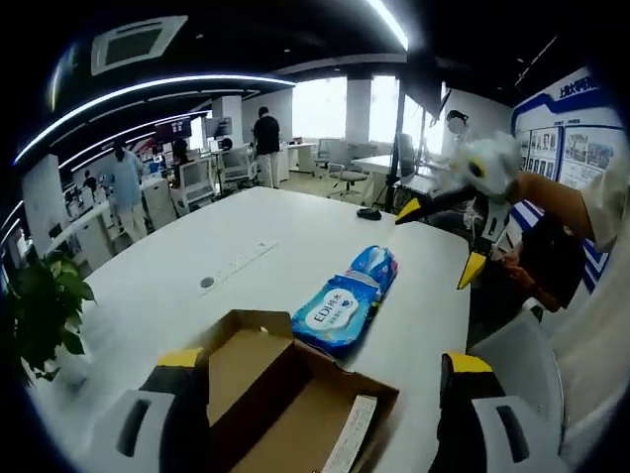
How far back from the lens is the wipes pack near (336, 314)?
Estimated at 34.1 centimeters.
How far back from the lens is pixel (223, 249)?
Estimated at 61.8 centimeters.
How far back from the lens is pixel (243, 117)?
Estimated at 526.1 centimeters.
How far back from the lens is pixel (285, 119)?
Estimated at 471.7 centimeters.
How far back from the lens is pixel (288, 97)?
Estimated at 444.6 centimeters.
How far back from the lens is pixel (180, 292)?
Estimated at 44.7 centimeters.
